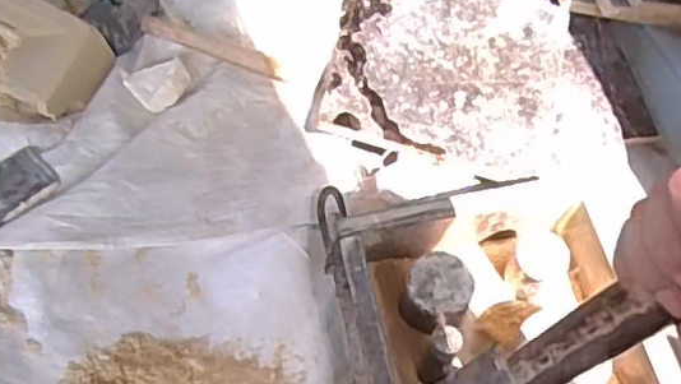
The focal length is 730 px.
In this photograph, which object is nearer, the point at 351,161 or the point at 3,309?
the point at 3,309

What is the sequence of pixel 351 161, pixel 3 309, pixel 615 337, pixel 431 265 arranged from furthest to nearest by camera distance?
pixel 351 161, pixel 3 309, pixel 431 265, pixel 615 337

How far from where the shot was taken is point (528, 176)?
30.49 inches

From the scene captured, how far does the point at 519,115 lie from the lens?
2.637ft

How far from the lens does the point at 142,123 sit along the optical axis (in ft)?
2.705

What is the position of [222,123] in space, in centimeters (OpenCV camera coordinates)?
(-13.5, -7.9, 83.3)

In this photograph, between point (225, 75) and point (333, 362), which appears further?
point (225, 75)

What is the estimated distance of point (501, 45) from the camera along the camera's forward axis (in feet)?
2.751

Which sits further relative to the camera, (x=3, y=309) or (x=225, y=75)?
(x=225, y=75)

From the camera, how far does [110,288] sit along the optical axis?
724 mm

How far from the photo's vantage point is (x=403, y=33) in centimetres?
83.1

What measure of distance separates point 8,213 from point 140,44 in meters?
0.260

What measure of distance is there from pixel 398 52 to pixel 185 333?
0.379 metres

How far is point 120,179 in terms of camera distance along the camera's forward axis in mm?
762

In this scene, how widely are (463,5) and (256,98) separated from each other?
26.2 centimetres

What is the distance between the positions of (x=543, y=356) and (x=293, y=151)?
0.432 metres

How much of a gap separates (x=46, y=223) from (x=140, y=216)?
9.4 centimetres

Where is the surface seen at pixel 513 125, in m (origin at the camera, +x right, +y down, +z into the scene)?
(0.185, -0.071, 0.796)

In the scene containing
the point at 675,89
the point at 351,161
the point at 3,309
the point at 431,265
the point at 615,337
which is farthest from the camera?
the point at 675,89

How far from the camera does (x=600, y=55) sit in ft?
2.887

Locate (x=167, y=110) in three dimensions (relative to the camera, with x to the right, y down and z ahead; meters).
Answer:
(-0.195, -0.092, 0.818)

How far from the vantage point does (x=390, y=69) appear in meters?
0.807

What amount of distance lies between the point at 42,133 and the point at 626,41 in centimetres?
69.5
